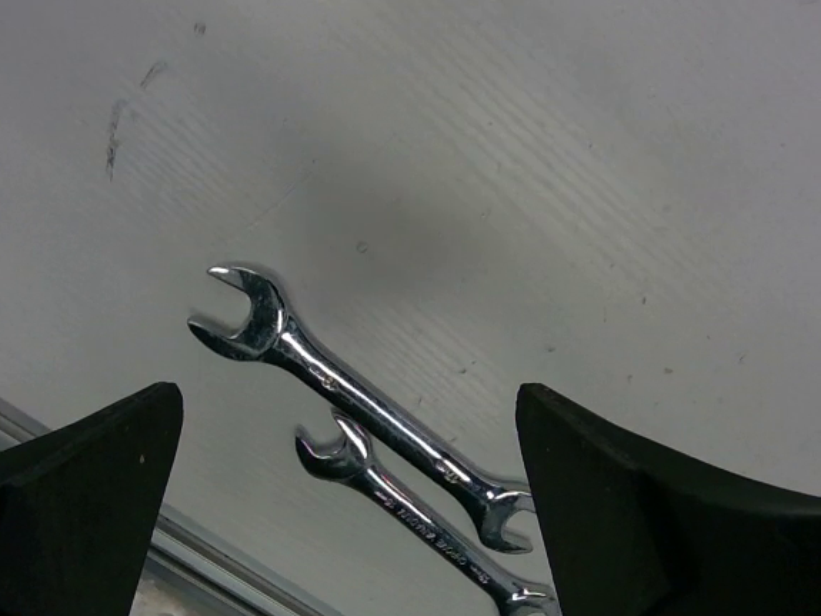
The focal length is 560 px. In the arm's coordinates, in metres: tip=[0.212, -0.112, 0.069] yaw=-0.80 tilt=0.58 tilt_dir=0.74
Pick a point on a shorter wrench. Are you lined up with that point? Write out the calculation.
Shorter wrench: pixel (346, 462)
Spot straight below the gripper: (349, 318)
Offset right in the picture: about -0.003 m
Offset up in the picture: about -0.064 m
Picture right, in the arm's axes = (cos(yaw), sin(yaw)) = (cos(-0.80), sin(-0.80)) = (0.697, -0.717)
Picture up, in the arm's axes = (-sin(yaw), cos(yaw)) = (0.717, 0.697)
Move = offset right * picture right + offset up * picture up = -0.003 * (0.697, -0.717) + (-0.064) * (0.717, 0.697) = (-0.048, -0.042) m
New position = tip + move = (0.212, -0.112) + (-0.048, -0.042) = (0.164, -0.154) m
Distance to move = sqrt((-0.048)^2 + (-0.042)^2) = 0.064 m
Lined up (within 0.02 m)? 0.064 >= 0.02, so no
